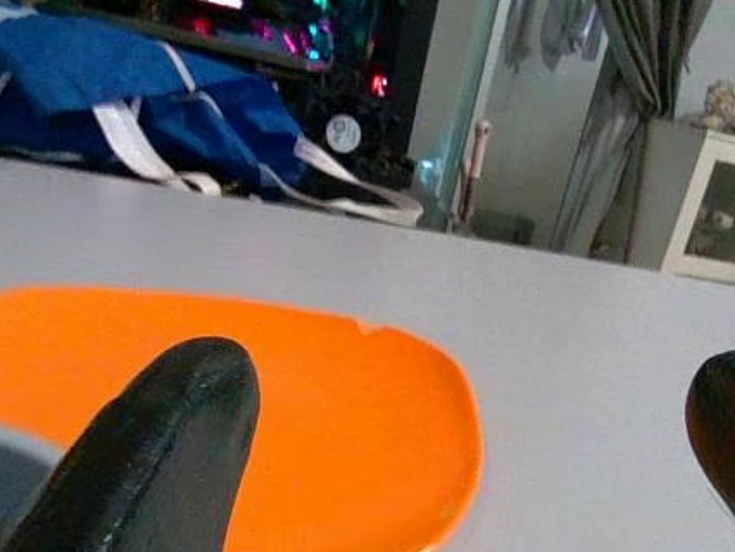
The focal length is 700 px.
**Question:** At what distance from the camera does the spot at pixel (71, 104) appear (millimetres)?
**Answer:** Depth: 697 mm.

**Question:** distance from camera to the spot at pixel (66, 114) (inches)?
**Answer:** It's about 27.9 in away.

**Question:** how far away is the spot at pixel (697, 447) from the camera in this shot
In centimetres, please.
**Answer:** The spot at pixel (697, 447) sits about 9.8 cm away.

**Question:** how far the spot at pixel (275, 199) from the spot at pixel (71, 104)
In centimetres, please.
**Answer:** approx 21.6 cm

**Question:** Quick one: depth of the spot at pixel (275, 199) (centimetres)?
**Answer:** That's 78.8 cm.

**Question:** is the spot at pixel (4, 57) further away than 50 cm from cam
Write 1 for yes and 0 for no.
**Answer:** 1

